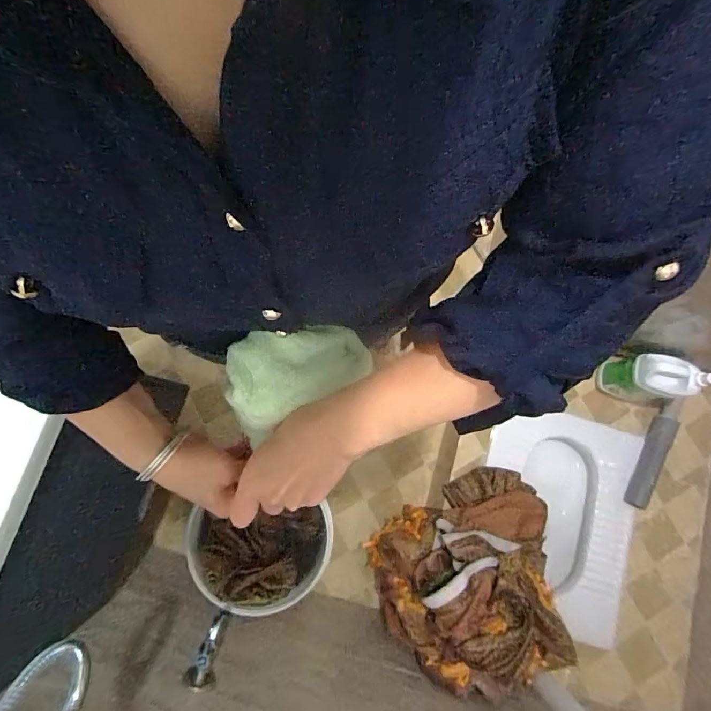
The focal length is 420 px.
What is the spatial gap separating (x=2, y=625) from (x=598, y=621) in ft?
3.972

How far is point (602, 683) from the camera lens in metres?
1.056

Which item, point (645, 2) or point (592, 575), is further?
point (592, 575)

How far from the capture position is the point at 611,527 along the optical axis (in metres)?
1.086

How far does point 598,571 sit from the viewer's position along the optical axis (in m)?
1.075

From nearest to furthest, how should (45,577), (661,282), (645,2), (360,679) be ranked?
(645,2)
(661,282)
(45,577)
(360,679)

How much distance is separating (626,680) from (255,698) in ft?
3.032

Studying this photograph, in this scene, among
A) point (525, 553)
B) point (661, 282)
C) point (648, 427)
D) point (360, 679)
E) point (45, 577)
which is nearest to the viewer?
point (661, 282)

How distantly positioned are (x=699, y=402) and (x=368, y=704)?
111.7cm

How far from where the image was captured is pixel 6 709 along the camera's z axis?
0.297 meters

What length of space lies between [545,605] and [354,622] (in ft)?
1.476

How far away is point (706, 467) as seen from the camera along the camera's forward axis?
1109 mm

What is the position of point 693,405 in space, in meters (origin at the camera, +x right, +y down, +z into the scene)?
(0.921, 0.137, 1.137)

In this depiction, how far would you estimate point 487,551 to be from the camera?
0.935m

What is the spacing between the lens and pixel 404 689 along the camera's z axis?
843 millimetres

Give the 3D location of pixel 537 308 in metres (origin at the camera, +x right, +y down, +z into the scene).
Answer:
(0.096, -0.025, 0.220)

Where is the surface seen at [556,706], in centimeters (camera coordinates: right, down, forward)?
(39.4, 69.0, 83.1)

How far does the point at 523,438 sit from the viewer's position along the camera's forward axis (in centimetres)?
111.5

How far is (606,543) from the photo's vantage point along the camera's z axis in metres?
1.084

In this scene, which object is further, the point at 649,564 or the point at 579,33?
the point at 649,564

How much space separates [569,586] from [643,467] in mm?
372

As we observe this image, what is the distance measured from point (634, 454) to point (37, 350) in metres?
1.314

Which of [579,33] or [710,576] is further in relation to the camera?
[710,576]
